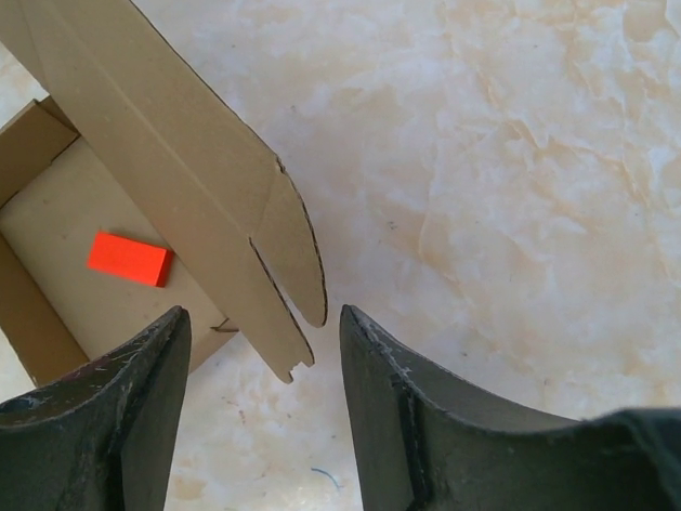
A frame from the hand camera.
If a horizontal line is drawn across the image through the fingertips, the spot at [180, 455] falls below it.
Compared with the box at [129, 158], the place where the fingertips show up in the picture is lower.
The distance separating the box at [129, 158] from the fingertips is 11.9 centimetres.
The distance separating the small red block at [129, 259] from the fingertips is 17.2 centimetres.
